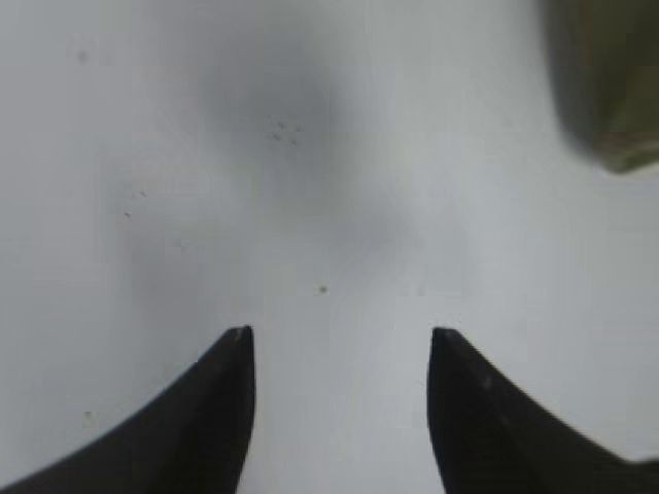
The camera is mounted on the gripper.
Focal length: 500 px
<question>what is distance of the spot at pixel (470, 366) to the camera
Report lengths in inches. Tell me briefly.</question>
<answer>Seen from the camera, the spot at pixel (470, 366) lies at a depth of 3.8 inches.</answer>
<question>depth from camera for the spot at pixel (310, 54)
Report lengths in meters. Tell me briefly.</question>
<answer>The spot at pixel (310, 54) appears at a camera distance of 0.205 meters.</answer>
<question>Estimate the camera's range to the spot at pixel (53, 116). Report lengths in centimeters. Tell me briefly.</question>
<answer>The camera sees the spot at pixel (53, 116) at a depth of 22.4 centimeters.</answer>
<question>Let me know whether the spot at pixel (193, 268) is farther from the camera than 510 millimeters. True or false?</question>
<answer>false</answer>
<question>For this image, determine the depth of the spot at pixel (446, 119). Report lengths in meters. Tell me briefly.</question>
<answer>The spot at pixel (446, 119) sits 0.201 meters from the camera.</answer>
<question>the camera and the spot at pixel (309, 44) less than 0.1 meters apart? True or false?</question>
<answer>false</answer>
